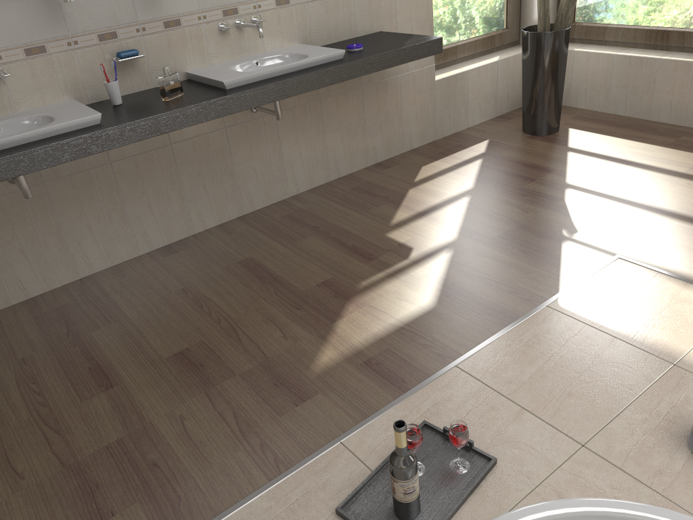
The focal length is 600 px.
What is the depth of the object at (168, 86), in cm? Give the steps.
Edge pixels: (165, 66), (173, 98)
Physical span ≈ 14.1 cm
Span in pixels = √((173 − 165)² + (98 − 66)²) = 33 px
Depth = focal length × physical span / span in pixels = 600 × 14.1 / 33 = 256.4 cm
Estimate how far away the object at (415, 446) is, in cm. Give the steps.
Edge pixels: (414, 423), (419, 476)
Physical span ≈ 14.6 cm
Span in pixels = √((419 − 414)² + (476 − 423)²) = 53 px
Depth = focal length × physical span / span in pixels = 600 × 14.6 / 53 = 165.3 cm
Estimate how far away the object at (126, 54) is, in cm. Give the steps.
Edge pixels: (115, 56), (139, 51)
Physical span ≈ 10.4 cm
Span in pixels = √((139 − 115)² + (56 − 51)²) = 25 px
Depth = focal length × physical span / span in pixels = 600 × 10.4 / 25 = 249.6 cm
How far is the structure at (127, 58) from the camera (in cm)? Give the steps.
Edge pixels: (113, 60), (144, 56)
Physical span ≈ 14.2 cm
Span in pixels = √((144 − 113)² + (60 − 56)²) = 31 px
Depth = focal length × physical span / span in pixels = 600 × 14.2 / 31 = 274.8 cm
